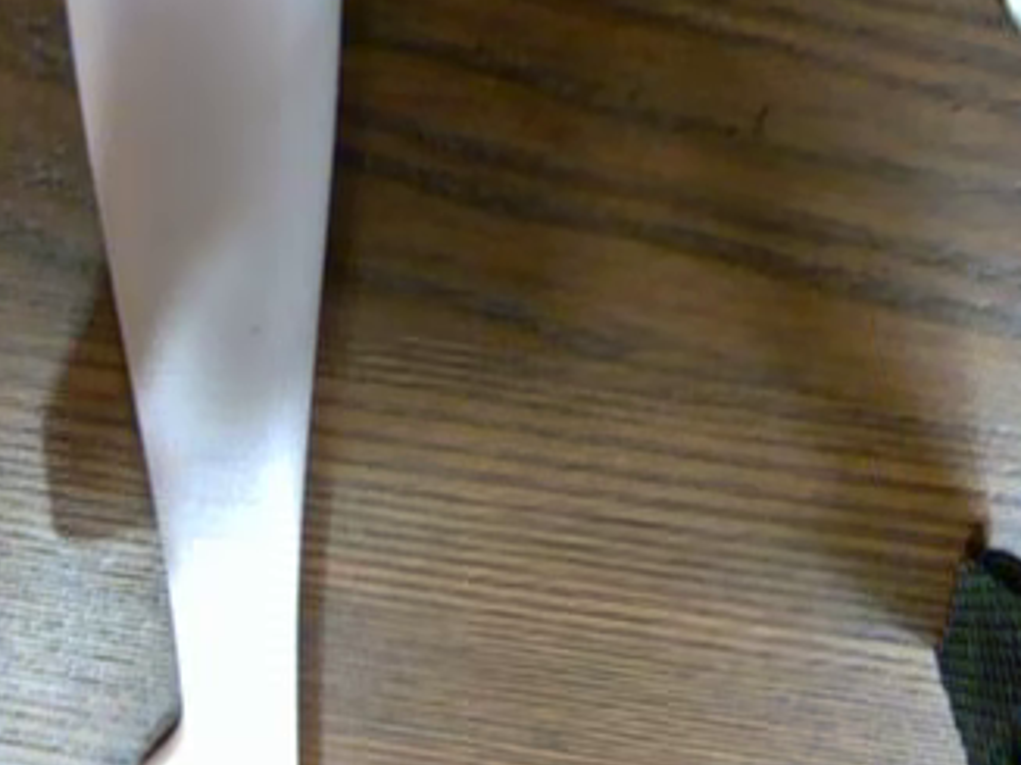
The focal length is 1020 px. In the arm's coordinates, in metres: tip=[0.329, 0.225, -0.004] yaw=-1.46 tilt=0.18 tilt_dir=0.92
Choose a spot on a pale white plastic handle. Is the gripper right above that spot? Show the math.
Pale white plastic handle: at (204, 220)
Spot straight below the gripper: (474, 558)
Offset right in the picture ~ -0.022 m
Offset up in the picture ~ 0.039 m
Picture right, in the arm's axes = (cos(yaw), sin(yaw)) = (cos(-1.46), sin(-1.46)) = (0.111, -0.994)
Picture up, in the arm's axes = (-sin(yaw), cos(yaw)) = (0.994, 0.111)
Move = offset right * picture right + offset up * picture up = -0.022 * (0.111, -0.994) + 0.039 * (0.994, 0.111) = (0.036, 0.026) m
Goal = tip + move = (0.329, 0.225) + (0.036, 0.026) = (0.365, 0.251) m
Length of the move = sqrt(0.036**2 + 0.026**2) = 0.044 m
Lined up (within 0.02 m)? 0.044 >= 0.02, so no
